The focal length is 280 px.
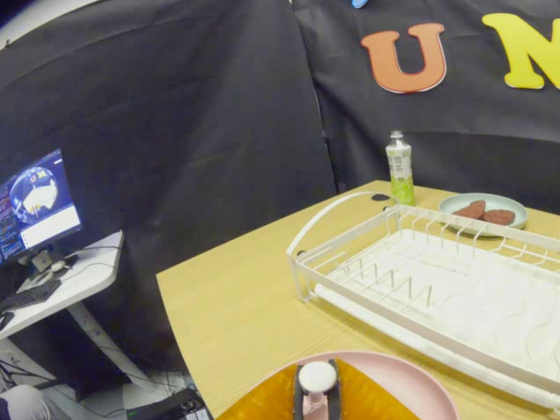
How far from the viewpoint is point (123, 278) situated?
91.4 cm

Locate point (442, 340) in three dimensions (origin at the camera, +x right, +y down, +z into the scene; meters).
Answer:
(0.132, 0.119, 0.179)

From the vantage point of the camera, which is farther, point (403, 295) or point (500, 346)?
point (403, 295)

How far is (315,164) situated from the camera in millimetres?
1106

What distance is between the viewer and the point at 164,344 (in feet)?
3.305

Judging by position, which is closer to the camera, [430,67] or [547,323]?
[547,323]

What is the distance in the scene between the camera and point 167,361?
102.3cm

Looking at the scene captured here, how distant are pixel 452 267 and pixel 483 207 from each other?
11.22 inches

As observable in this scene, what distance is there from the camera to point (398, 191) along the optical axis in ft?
2.095

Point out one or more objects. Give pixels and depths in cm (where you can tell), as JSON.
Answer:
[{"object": "dish rack", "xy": [457, 299], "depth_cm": 28.2}, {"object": "wooden table", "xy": [238, 317], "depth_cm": 35.5}, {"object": "plate", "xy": [424, 392], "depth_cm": 16.9}, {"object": "spoon", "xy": [317, 378]}, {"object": "monitor", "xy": [30, 205]}]

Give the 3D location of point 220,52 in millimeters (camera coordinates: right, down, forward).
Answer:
(-240, -680, 867)

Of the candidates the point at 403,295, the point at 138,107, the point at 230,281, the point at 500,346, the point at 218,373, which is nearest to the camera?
the point at 500,346

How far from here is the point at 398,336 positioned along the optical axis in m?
0.240

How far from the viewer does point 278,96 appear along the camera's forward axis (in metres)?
0.993

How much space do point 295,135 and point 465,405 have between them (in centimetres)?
105.3

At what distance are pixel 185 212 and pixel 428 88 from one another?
0.917 m

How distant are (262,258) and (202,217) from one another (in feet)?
1.740

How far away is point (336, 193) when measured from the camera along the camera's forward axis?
3.836 ft
